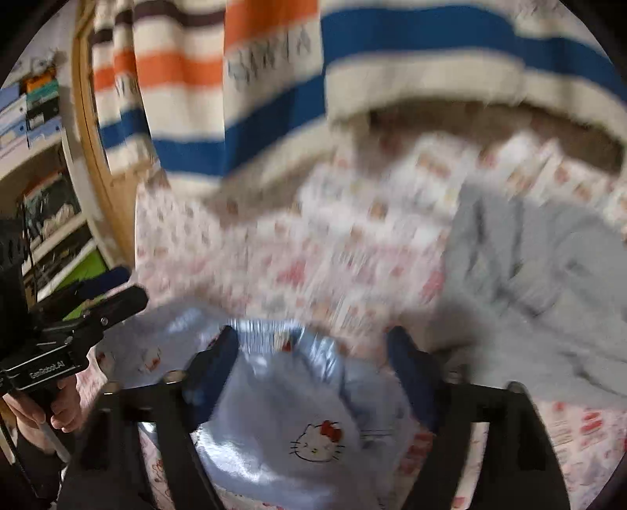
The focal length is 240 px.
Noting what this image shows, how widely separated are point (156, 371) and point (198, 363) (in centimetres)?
11.2

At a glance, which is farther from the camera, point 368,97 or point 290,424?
point 368,97

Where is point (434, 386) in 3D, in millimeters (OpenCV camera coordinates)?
(41, 41, 67)

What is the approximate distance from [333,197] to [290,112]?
137 millimetres

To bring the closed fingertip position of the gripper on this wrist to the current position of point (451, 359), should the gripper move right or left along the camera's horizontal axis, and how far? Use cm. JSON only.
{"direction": "right", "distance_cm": 10.0}

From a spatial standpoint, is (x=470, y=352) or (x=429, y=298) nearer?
(x=470, y=352)

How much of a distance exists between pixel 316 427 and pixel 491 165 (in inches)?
12.90

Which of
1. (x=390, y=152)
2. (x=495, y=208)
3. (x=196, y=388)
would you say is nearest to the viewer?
(x=196, y=388)

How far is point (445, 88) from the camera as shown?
0.16 meters

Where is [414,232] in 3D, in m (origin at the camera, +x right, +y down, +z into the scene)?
(0.144, -0.046, 0.324)

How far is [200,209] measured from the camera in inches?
17.50

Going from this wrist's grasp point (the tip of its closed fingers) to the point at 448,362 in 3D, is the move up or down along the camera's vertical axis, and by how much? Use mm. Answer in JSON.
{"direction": "down", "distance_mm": 37}

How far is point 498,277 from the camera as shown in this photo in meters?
0.15

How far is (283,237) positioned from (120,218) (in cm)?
115.0

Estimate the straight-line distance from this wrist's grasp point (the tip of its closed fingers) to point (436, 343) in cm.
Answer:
10.3

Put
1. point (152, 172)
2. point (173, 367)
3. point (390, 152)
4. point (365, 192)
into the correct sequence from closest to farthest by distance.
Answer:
1. point (173, 367)
2. point (390, 152)
3. point (365, 192)
4. point (152, 172)

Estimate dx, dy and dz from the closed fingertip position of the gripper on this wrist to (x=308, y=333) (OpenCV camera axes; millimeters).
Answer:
(-6, 20, 63)

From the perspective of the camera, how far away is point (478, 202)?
0.22 metres

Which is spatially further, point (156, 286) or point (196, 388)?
point (156, 286)

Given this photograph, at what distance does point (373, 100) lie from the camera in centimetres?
17.0

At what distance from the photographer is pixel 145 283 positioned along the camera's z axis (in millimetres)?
360

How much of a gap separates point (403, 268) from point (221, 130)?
0.29m

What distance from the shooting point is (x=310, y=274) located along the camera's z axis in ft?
0.96

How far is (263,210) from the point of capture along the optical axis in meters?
0.39

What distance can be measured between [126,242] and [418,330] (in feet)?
4.78

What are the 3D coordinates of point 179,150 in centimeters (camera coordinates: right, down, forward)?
(-19.1, -16.2, 27.6)

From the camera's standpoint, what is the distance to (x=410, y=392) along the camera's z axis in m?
0.08
